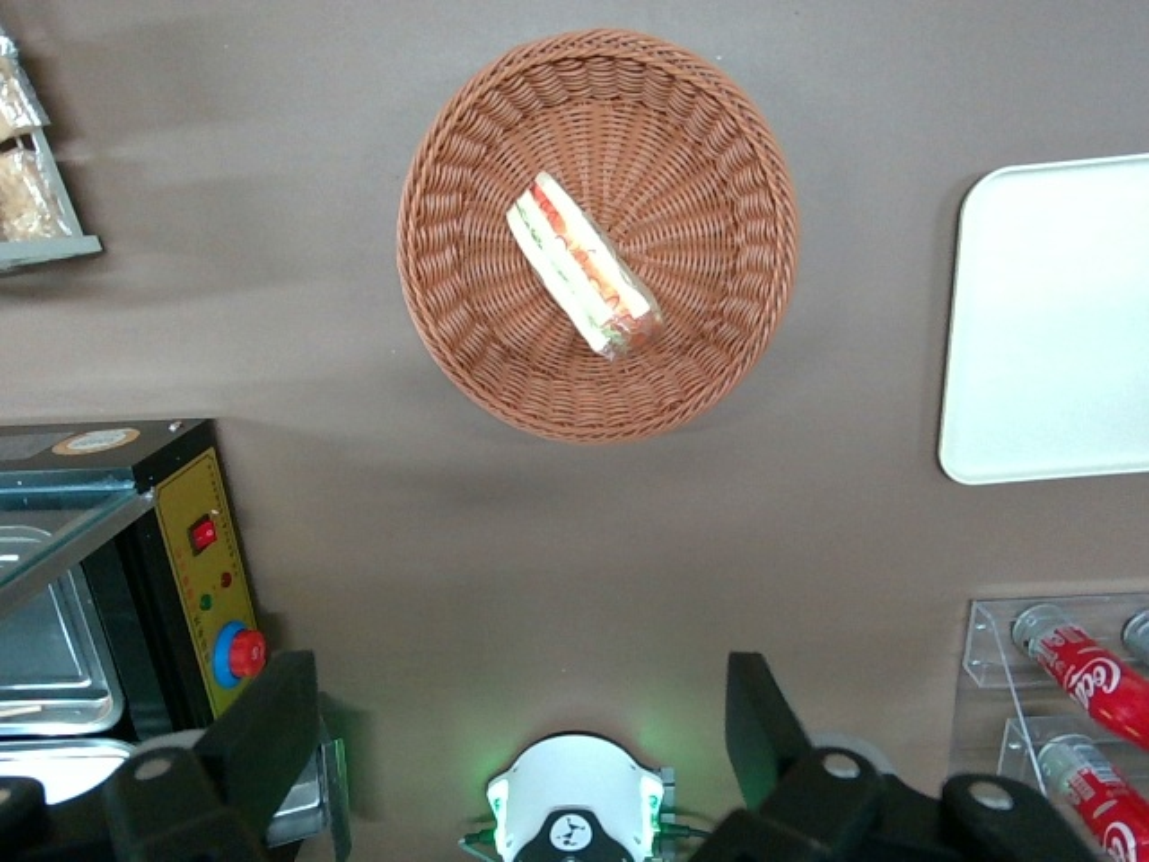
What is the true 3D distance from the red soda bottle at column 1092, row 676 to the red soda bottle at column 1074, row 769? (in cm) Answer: 10 cm
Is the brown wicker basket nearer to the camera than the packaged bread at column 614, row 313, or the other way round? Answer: The packaged bread
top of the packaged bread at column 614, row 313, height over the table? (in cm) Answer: 13 cm
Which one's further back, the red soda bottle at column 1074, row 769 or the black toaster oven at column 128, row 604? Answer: The red soda bottle
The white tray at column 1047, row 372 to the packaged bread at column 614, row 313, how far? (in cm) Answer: 40 cm
